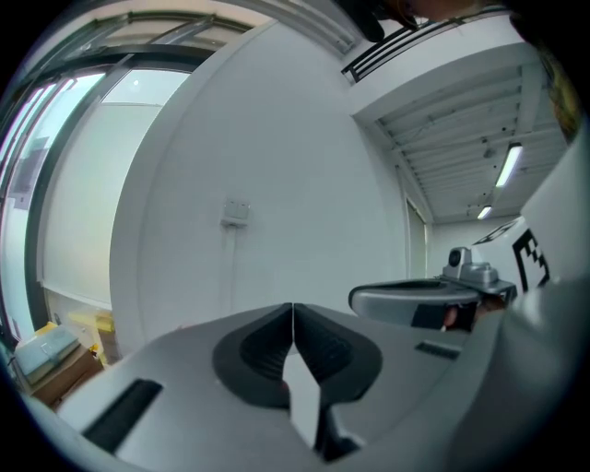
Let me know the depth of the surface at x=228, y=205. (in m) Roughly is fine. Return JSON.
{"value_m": 0.40}

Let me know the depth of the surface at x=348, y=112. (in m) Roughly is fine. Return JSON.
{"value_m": 1.02}

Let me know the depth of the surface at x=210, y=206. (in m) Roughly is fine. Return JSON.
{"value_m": 0.40}

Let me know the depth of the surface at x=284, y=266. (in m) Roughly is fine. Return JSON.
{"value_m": 0.52}

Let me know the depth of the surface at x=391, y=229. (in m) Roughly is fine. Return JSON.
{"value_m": 1.20}

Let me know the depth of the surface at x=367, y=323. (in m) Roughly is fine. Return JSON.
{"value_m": 0.06}

